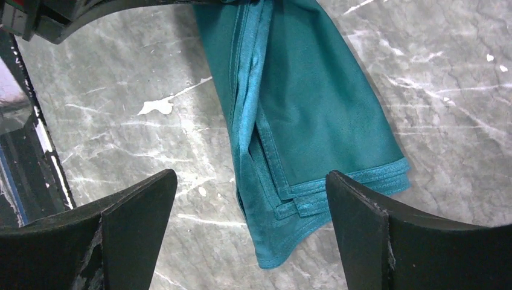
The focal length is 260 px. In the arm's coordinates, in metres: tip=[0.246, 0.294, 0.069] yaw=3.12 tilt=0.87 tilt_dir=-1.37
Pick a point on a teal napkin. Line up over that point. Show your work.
Teal napkin: at (308, 126)
Going straight down, the gripper lands at: (270, 166)
Offset right in the picture ≈ 0.027 m
Offset up in the picture ≈ 0.031 m
Picture right, in the arm's axes = (cos(yaw), sin(yaw)) = (cos(3.12), sin(3.12)) = (-1.000, 0.022)
Picture up, in the arm's axes = (-sin(yaw), cos(yaw)) = (-0.022, -1.000)
Move = offset right × picture right + offset up × picture up = 0.027 × (-1.000, 0.022) + 0.031 × (-0.022, -1.000) = (-0.028, -0.030) m
Target = tip + move = (0.246, 0.294) + (-0.028, -0.030) = (0.218, 0.264) m
Length of the move = √((-0.028)² + (-0.030)²) = 0.041 m
Lined up before the move (within 0.02 m)? 0.041 ≥ 0.02, so no
